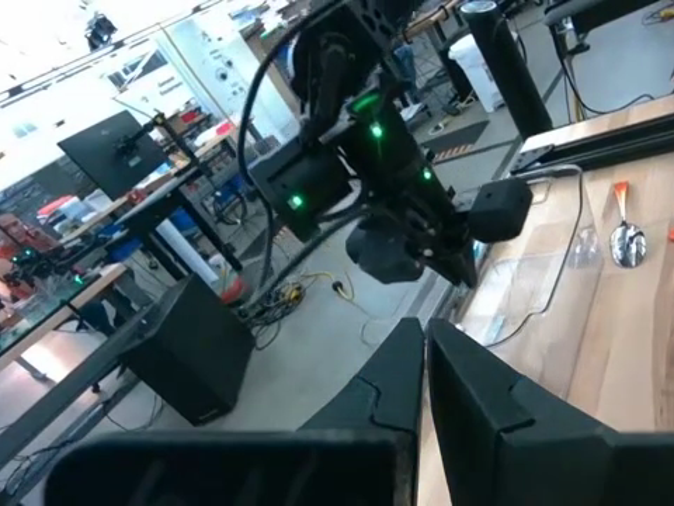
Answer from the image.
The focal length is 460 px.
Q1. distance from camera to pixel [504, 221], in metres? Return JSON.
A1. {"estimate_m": 0.347}

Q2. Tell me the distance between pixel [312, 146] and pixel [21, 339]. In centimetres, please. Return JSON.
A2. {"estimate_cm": 260.9}

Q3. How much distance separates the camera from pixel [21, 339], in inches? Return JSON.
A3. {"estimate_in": 94.8}

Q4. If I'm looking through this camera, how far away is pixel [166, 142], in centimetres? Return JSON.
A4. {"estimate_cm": 355.1}

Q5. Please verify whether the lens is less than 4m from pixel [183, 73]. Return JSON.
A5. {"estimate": false}

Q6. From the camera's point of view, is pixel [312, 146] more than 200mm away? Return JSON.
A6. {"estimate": true}

